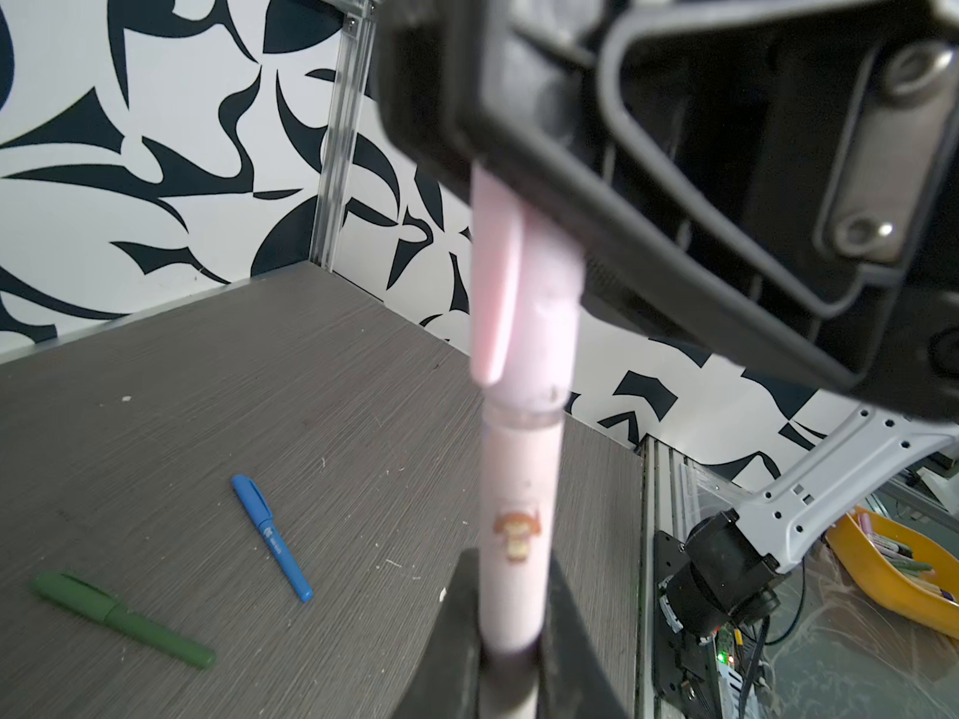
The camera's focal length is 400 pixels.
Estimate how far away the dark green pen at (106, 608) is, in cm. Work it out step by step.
Actual size ≈ 13.8 cm
Edge pixels: (36, 577), (215, 658)
Size in the image = √((215 - 36)² + (658 - 577)²) = 196 px
Distance from the camera = focal length · actual size / size in the image = 400 · 13.8 / 196 = 28.2 cm
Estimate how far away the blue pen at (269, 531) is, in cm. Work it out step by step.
Actual size ≈ 13.8 cm
Edge pixels: (238, 474), (308, 600)
Size in the image = √((308 - 238)² + (600 - 474)²) = 144 px
Distance from the camera = focal length · actual size / size in the image = 400 · 13.8 / 144 = 38.3 cm
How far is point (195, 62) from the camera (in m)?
0.483
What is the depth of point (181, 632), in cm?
30.5
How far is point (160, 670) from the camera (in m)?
0.284
